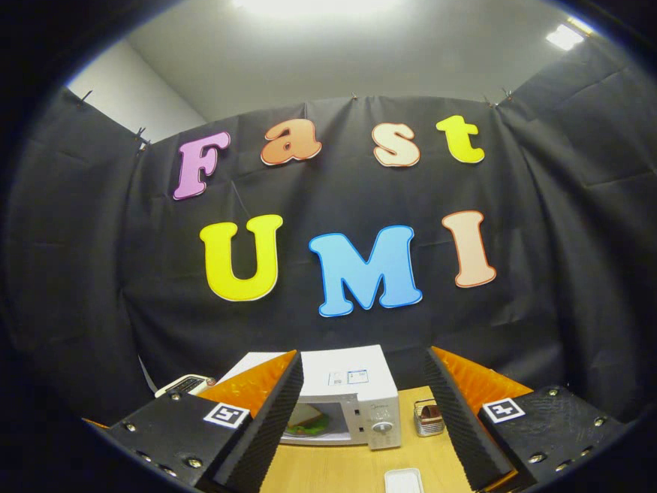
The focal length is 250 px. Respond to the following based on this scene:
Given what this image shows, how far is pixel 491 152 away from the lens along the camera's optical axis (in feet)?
2.628

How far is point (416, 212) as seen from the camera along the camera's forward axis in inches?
31.59

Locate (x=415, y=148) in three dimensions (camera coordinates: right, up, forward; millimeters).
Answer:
(330, 443, 830)

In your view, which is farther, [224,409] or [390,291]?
[390,291]

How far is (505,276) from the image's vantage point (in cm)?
73.3

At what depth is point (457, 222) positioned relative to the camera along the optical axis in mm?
785

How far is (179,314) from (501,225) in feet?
4.332

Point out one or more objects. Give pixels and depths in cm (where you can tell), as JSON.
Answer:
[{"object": "small white tray", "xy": [404, 489]}, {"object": "microwave oven", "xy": [348, 397], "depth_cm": 39.7}]

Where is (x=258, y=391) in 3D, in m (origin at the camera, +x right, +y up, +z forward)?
(-0.038, -0.080, 0.096)

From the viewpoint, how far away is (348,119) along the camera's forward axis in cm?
86.1

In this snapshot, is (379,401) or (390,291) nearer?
(379,401)

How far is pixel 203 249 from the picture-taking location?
0.798m

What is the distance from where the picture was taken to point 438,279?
30.20 inches

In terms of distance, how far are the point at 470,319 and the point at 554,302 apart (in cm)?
39.8

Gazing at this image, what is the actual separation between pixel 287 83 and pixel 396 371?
246.5cm

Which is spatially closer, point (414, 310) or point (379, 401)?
point (379, 401)

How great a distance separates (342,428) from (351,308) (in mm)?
443

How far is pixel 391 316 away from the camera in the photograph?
2.499 ft
